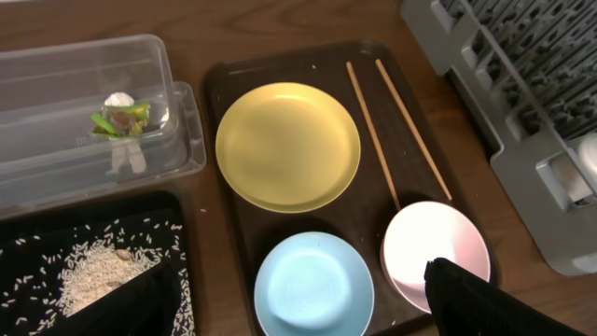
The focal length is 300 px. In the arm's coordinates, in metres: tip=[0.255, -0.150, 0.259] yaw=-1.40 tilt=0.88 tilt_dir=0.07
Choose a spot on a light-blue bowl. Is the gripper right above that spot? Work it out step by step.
Light-blue bowl: at (313, 285)
Spot straight below the gripper: (271, 293)
Offset right in the picture ≈ 0.046 m
Offset up in the picture ≈ 0.009 m
Picture right, in the arm's axes = (cos(yaw), sin(yaw)) = (cos(-1.40), sin(-1.40)) = (0.170, -0.985)
Picture up, in the arm's axes = (-sin(yaw), cos(yaw)) = (0.985, 0.170)
Move = offset right * picture right + offset up * picture up = 0.046 * (0.170, -0.985) + 0.009 * (0.985, 0.170) = (0.017, -0.044) m
Target = tip + move = (0.255, -0.150) + (0.017, -0.044) = (0.272, -0.194) m
Length of the move = sqrt(0.017^2 + (-0.044)^2) = 0.047 m
Lined up (within 0.02 m)? 0.047 >= 0.02, so no
